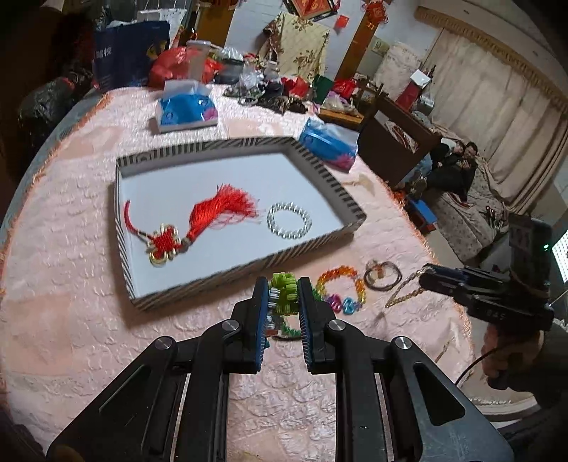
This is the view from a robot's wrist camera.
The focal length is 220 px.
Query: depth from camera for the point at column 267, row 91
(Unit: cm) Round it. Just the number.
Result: 57
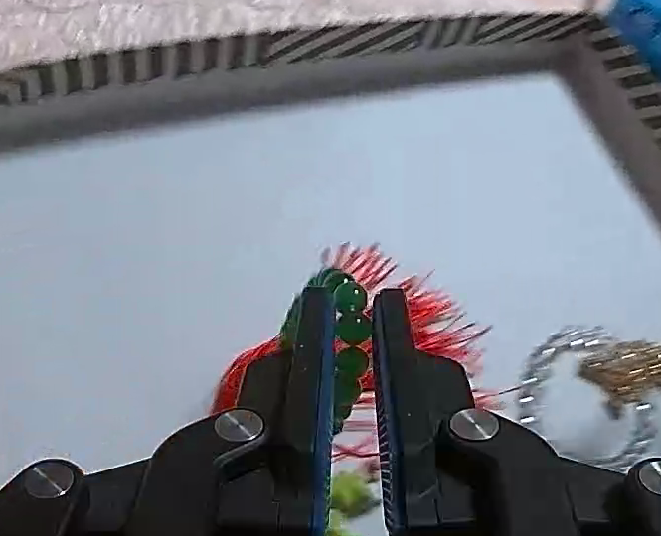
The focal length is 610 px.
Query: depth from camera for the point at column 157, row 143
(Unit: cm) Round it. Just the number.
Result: 22
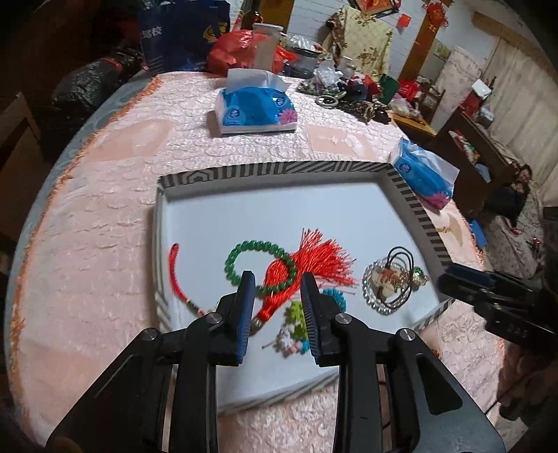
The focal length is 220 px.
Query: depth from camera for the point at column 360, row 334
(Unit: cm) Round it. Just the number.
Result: 7
